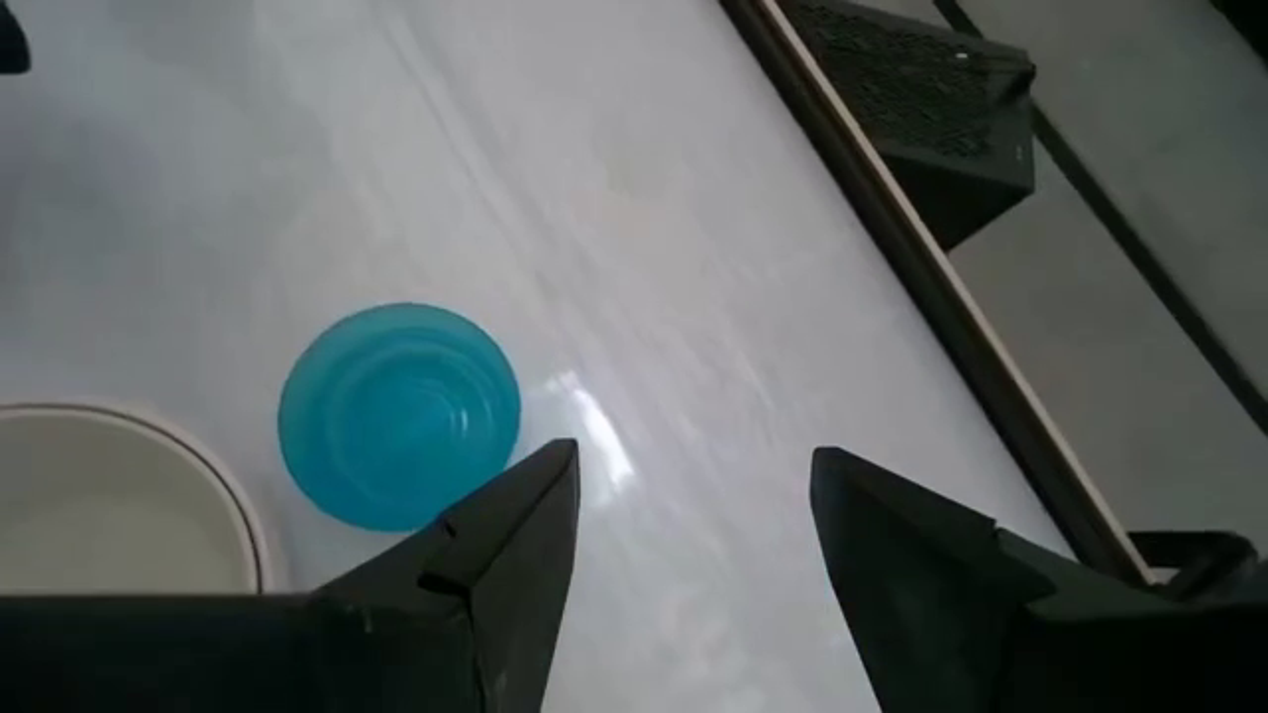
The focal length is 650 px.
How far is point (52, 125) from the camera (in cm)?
38.7
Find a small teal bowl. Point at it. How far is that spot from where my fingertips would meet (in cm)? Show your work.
Where the fingertips would meet: pixel (700, 469), depth: about 10.9 cm
Small teal bowl: pixel (401, 414), depth: about 36.3 cm
Ahead = object depth - fingertip depth = 36.3 - 10.9 = 25.4 cm
Right of the fingertips: about -14.5 cm
Down from the fingertips: about 1.3 cm
Straight-line distance = sqrt(ahead^2 + right^2 + down^2) = sqrt(25.4^2 + (-14.5)^2 + 1.3^2) = 29.3 cm
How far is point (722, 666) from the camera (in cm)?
35.7
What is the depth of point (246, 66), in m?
0.422
